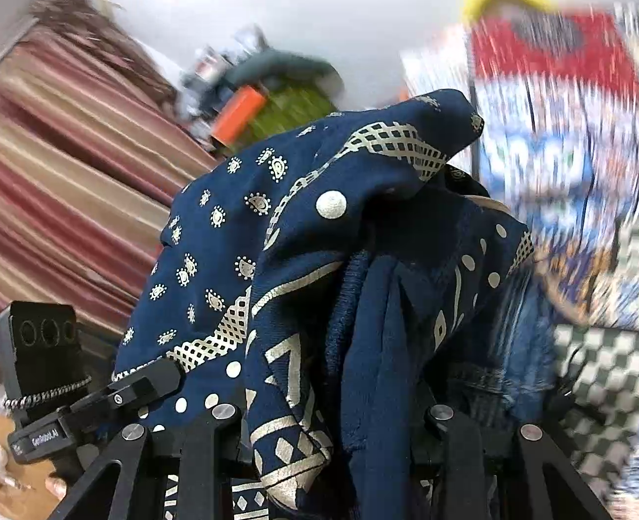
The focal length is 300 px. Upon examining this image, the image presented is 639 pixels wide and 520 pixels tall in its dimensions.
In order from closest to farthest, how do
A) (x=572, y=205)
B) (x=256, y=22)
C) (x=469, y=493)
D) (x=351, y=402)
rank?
1. (x=469, y=493)
2. (x=351, y=402)
3. (x=572, y=205)
4. (x=256, y=22)

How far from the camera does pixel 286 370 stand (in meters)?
0.073

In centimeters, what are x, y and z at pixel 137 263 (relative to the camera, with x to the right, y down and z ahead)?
(-96.3, 0.7, 140.7)

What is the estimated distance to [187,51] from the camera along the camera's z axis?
4.595 feet

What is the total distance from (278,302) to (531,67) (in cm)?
36.4

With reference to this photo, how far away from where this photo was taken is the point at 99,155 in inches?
49.76

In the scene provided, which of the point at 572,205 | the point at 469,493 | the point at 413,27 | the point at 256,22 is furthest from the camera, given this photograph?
the point at 256,22

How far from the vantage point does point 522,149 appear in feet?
0.759

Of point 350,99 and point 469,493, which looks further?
point 350,99

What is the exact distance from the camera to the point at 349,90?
54.25 inches

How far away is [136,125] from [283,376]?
1.776m

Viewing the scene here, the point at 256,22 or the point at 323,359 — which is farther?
the point at 256,22

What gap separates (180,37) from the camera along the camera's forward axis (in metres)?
1.307

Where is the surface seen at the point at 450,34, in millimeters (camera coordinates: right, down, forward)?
(170, -304, 296)

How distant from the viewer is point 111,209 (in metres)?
1.311

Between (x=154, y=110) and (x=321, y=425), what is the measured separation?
5.964 feet

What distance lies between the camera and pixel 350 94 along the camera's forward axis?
1.402 m

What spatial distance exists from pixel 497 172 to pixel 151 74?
1.976 meters

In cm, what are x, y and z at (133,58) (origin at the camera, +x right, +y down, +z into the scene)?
(-113.7, -125.5, 129.9)

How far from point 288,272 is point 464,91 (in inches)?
12.55

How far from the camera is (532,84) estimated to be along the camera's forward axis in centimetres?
22.5

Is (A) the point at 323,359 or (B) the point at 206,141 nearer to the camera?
(A) the point at 323,359
